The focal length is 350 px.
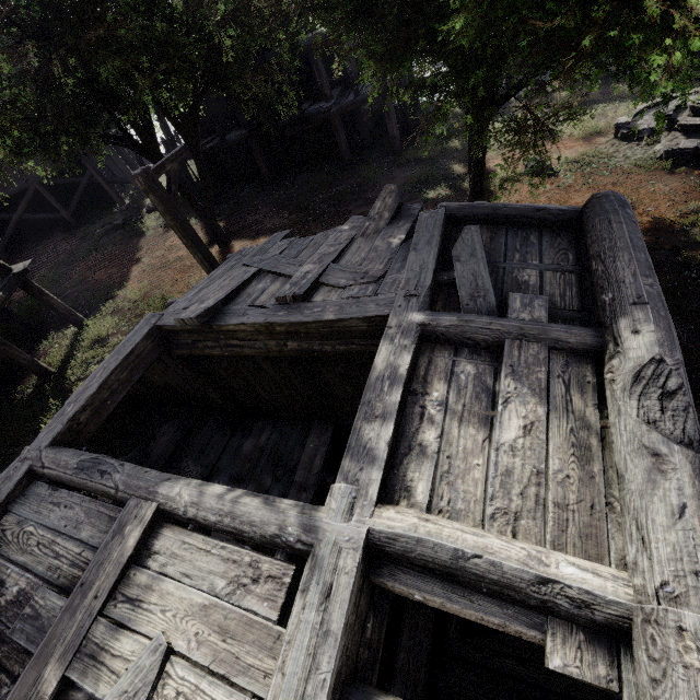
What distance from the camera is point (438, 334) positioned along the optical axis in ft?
12.4

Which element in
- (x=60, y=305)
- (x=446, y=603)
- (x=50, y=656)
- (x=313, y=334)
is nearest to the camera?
(x=446, y=603)

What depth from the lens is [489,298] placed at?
399cm

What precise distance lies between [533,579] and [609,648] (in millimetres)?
560

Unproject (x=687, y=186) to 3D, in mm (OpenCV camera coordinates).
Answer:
(9008, -4365, 9344)

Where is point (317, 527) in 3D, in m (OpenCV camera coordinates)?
(-0.25, 1.40, 2.75)

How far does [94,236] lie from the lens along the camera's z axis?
803 inches

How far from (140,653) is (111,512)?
1470 millimetres

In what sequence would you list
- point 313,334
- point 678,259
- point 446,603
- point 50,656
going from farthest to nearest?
point 678,259, point 313,334, point 50,656, point 446,603

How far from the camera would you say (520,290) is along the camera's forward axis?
4133 mm

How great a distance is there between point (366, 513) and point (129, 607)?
7.14ft

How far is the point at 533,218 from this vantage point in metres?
4.77

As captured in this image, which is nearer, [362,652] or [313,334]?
[362,652]

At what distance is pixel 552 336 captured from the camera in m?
3.44

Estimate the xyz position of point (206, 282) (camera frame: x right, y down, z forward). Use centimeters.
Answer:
(-275, -129, 669)

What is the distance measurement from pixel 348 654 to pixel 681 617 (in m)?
1.99

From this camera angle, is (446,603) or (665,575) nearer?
(665,575)

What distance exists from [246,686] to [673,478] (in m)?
3.18

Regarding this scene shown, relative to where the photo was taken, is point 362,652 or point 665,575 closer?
point 665,575

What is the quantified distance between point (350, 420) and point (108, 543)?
419 centimetres

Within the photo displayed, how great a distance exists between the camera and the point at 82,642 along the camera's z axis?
283 centimetres

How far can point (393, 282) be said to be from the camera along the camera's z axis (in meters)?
4.41

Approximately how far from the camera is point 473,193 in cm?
1040
